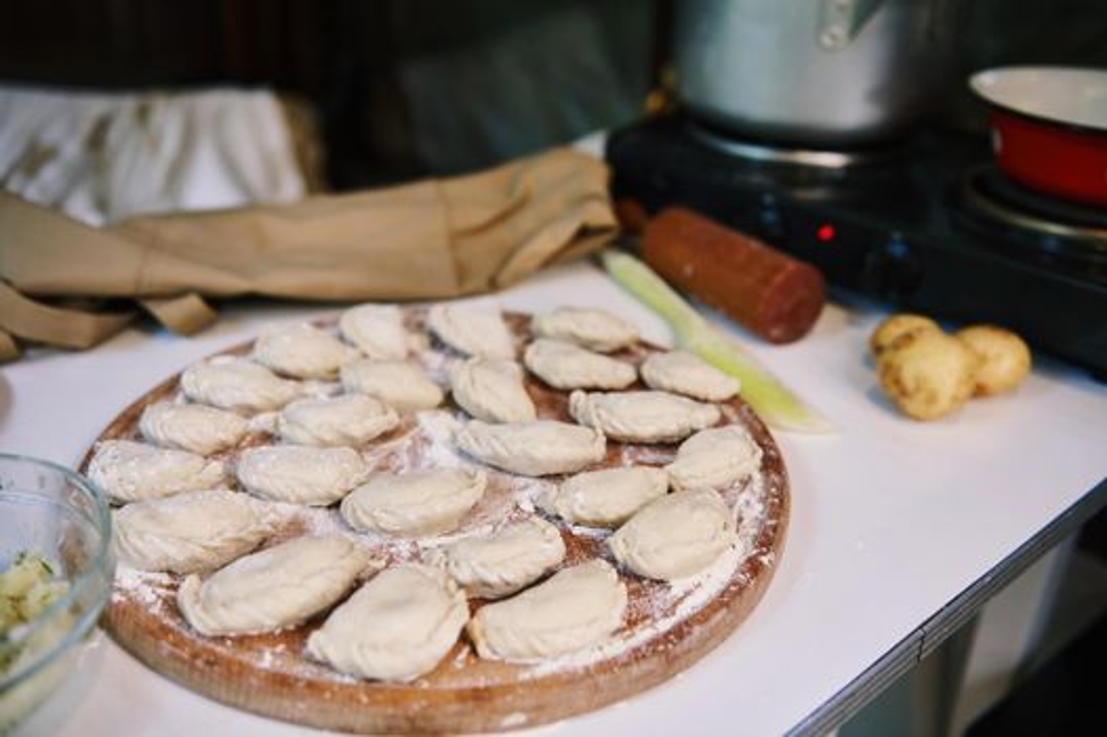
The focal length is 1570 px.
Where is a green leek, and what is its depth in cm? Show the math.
Position in the image: (716, 348)
Edge pixels: (605, 251), (832, 432)
Apparent size = √((832 - 605)² + (432 - 251)²) = 290 px
Physical size ≈ 19.8 cm
Depth = focal length × physical size / apparent size = 1570 × 19.8 / 290 = 107.2 cm
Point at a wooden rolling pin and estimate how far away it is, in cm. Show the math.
Position in the image: (735, 274)
Edge pixels: (645, 226), (817, 316)
Apparent size = √((817 - 645)² + (316 - 226)²) = 194 px
Physical size ≈ 13.9 cm
Depth = focal length × physical size / apparent size = 1570 × 13.9 / 194 = 112.5 cm
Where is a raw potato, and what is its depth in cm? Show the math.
Position in the image: (929, 373)
Edge pixels: (878, 373), (975, 373)
Apparent size = 975 - 878 = 97 px
Physical size ≈ 6.2 cm
Depth = focal length × physical size / apparent size = 1570 × 6.2 / 97 = 100.4 cm
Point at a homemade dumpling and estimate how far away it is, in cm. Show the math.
Position in the image: (272, 586)
Edge pixels: (182, 613), (369, 556)
Apparent size = √((369 - 182)² + (613 - 556)²) = 195 px
Physical size ≈ 10.0 cm
Depth = focal length × physical size / apparent size = 1570 × 10.0 / 195 = 80.5 cm
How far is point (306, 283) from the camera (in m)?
1.123
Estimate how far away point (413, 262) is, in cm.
116.6
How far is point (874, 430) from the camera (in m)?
1.014
